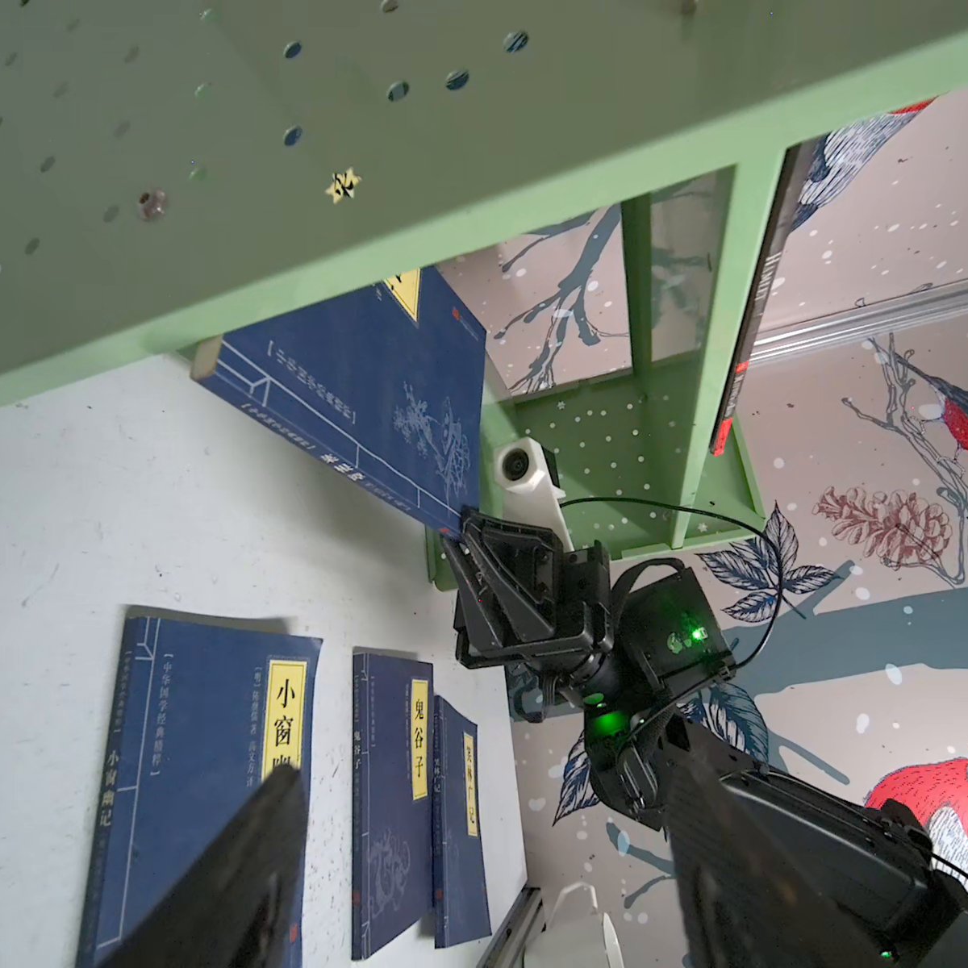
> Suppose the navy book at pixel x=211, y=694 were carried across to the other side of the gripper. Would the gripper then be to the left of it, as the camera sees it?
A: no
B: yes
B
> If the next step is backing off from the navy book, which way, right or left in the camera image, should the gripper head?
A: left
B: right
B
